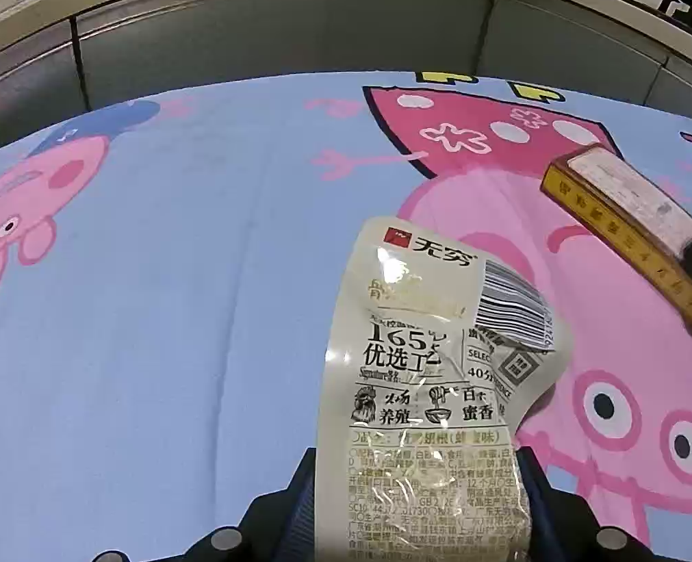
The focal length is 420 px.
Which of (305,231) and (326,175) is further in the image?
(326,175)

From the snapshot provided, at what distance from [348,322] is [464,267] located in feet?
0.142

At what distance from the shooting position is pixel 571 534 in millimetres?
62

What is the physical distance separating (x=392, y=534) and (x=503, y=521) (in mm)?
24

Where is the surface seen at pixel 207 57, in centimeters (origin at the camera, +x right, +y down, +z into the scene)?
(-21.1, -32.7, 52.6)

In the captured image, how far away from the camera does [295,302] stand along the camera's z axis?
16.5 centimetres

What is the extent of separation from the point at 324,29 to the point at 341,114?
0.443 m

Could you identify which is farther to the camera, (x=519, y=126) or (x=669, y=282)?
(x=519, y=126)

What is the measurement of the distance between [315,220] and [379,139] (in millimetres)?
85

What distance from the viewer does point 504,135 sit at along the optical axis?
26.4 cm

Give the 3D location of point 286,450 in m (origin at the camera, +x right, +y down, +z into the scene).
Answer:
(-0.020, 0.053, 0.126)

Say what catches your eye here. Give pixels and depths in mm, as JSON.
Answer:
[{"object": "blue cloth", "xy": [150, 325], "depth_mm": 158}, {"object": "box", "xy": [622, 209], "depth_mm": 184}, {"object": "white printed snack wrapper", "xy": [424, 373], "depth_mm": 106}]

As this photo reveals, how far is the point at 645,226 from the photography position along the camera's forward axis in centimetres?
17.6

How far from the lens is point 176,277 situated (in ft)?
0.572

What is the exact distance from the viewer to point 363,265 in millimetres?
129

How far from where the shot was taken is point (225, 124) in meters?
0.266

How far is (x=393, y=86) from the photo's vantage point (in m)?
0.312

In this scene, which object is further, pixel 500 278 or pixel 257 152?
pixel 257 152
